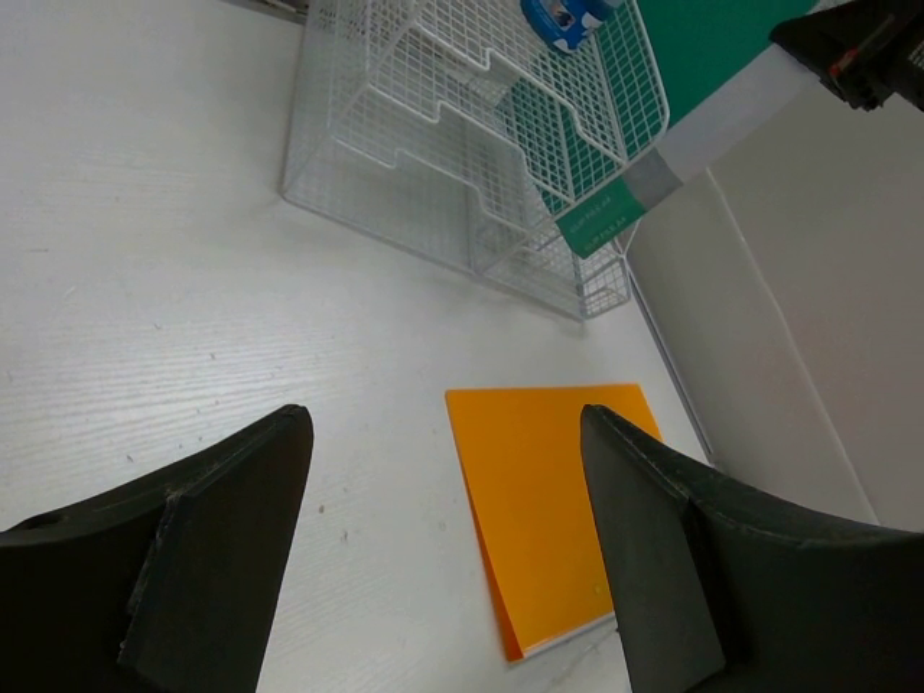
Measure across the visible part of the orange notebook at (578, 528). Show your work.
True span ≈ 23.6 cm
Opposite edges: (545, 388), (600, 622)
Span in pixels = sqrt((600 - 545)^2 + (622 - 388)^2) = 240 px
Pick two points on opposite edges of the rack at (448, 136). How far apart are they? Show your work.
True span ≈ 32.8 cm
Opposite edges: (293, 112), (631, 162)
Span in pixels = sqrt((631 - 293)^2 + (162 - 112)^2) = 342 px
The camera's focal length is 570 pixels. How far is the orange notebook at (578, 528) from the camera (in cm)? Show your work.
Depth = focal length * true span / span in pixels = 570 * 23.6 / 240 = 56.0 cm
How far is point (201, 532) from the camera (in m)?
0.088
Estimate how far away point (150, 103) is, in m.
0.454
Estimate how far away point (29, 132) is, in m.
0.387
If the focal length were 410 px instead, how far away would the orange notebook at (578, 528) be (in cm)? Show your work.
Depth = focal length * true span / span in pixels = 410 * 23.6 / 240 = 40.3 cm
